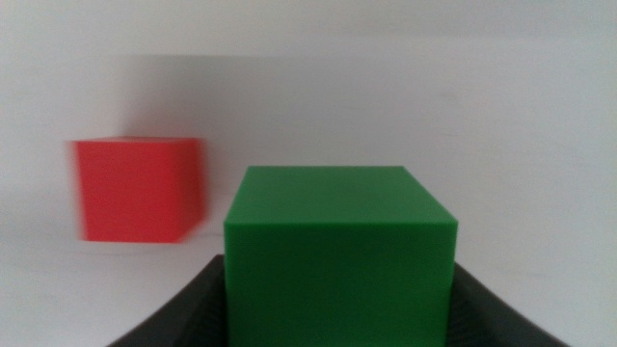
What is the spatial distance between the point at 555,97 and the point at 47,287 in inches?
12.70

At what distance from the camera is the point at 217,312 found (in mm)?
98

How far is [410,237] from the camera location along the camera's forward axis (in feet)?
0.33

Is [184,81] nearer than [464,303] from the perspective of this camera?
No

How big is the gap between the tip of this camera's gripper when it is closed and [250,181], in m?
0.06

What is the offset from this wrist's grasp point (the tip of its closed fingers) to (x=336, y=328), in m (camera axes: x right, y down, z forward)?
(0.000, 0.004, -0.017)

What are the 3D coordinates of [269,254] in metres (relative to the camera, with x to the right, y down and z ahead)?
(-0.009, 0.018, 0.099)

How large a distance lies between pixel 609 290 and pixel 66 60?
344mm

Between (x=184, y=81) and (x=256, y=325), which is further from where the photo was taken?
(x=184, y=81)

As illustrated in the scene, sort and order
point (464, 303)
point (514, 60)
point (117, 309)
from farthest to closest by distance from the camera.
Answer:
point (117, 309) → point (514, 60) → point (464, 303)

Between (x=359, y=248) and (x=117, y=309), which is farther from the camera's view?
(x=117, y=309)

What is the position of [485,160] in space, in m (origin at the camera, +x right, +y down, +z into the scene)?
(0.101, -0.008, 0.250)

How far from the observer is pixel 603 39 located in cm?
23.7

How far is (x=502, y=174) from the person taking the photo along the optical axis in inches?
9.85

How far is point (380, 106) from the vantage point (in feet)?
0.81

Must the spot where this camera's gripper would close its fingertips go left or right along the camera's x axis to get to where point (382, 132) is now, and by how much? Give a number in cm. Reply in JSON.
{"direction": "right", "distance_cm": 3.6}

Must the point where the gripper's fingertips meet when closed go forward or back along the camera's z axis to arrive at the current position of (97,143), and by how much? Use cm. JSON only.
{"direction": "forward", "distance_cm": 7.4}

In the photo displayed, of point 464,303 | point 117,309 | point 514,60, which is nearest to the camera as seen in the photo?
point 464,303

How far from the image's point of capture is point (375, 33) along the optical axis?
0.24 m

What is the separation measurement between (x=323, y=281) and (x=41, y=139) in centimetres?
23.4

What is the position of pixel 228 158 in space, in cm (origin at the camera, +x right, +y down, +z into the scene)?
(-4.7, -0.9, 25.6)

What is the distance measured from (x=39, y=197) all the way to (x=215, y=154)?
113 mm

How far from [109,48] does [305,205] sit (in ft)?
0.64

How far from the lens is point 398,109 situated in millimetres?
248

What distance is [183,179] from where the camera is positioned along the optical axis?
8.49 inches

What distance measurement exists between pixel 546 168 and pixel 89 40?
27.0 cm

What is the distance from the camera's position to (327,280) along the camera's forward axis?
0.10 meters
